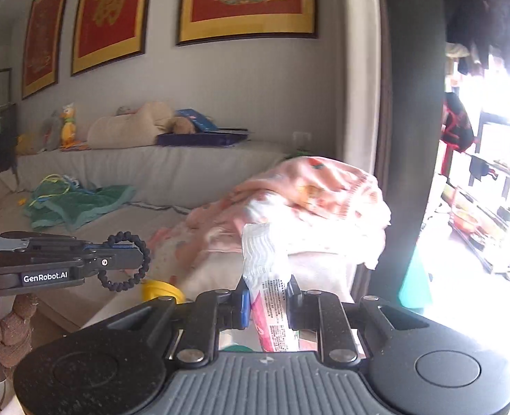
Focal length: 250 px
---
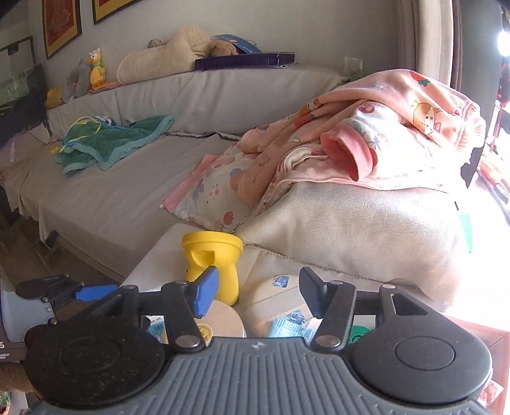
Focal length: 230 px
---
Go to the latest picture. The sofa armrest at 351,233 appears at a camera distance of 28.0 centimeters.
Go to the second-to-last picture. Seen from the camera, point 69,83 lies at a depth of 130.8 centimeters.
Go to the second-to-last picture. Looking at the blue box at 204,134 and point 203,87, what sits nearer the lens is the blue box at 204,134.
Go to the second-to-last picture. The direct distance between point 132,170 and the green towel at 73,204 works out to 32.6 centimeters.
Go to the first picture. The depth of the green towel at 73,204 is 95.4 centimeters.
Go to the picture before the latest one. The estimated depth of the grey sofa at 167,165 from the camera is 107.1 centimeters.
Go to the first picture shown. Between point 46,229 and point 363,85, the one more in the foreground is point 363,85.
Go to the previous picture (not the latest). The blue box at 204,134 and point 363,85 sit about 62.8 centimeters from each other.
